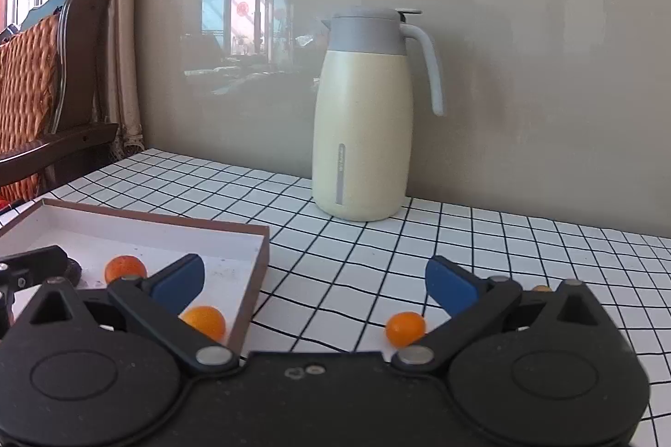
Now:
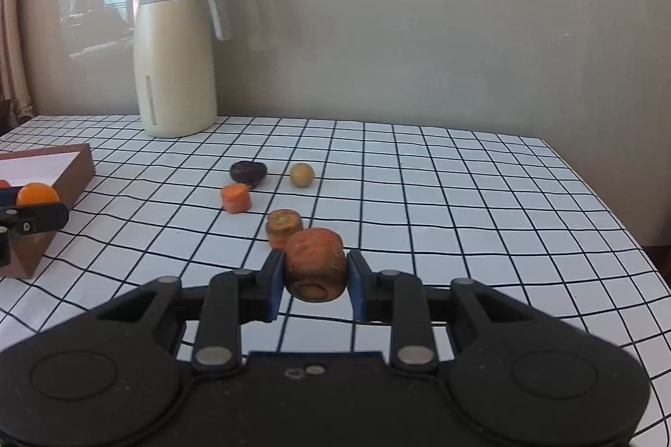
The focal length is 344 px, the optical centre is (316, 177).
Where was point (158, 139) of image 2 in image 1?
[339, 220]
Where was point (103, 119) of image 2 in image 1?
[245, 174]
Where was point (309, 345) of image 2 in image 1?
out of view
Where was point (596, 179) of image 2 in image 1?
out of view
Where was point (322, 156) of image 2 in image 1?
[539, 268]
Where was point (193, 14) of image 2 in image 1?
[404, 76]
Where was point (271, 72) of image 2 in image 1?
[465, 153]
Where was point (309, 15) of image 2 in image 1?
[515, 95]
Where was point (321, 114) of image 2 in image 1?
[509, 206]
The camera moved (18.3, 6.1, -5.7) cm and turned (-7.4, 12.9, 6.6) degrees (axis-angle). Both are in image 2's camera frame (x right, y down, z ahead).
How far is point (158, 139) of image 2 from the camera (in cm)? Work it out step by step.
Same point in image 1: (339, 220)
Lens distortion: too large to triangulate
Estimated depth ≈ 50.6 cm
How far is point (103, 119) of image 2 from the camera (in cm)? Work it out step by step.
Same point in image 1: (245, 174)
Lens distortion: too large to triangulate
Estimated depth ≈ 60.4 cm
